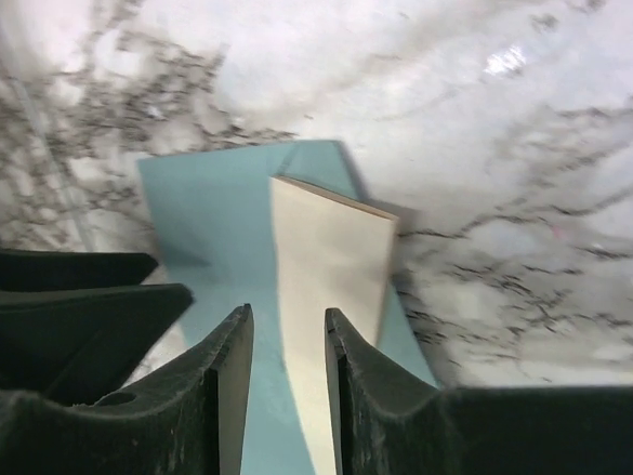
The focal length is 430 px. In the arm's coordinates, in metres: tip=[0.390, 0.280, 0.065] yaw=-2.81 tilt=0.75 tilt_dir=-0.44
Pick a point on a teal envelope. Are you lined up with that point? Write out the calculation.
Teal envelope: at (208, 199)
Spot straight below the gripper: (346, 277)
Offset right in the image: about -0.082 m
Offset up in the image: about 0.024 m
Image right, in the arm's axes = (cos(yaw), sin(yaw)) = (cos(-2.81), sin(-2.81)) = (-0.946, -0.326)
Image up, in the arm's axes = (-sin(yaw), cos(yaw)) = (0.326, -0.946)
Move = offset right * image right + offset up * image up = -0.082 * (-0.946, -0.326) + 0.024 * (0.326, -0.946) = (0.085, 0.004) m
New position = tip + move = (0.390, 0.280) + (0.085, 0.004) = (0.475, 0.284) m
Length of the move = sqrt(0.085^2 + 0.004^2) = 0.085 m
Lined up (within 0.02 m)? 0.085 >= 0.02, so no
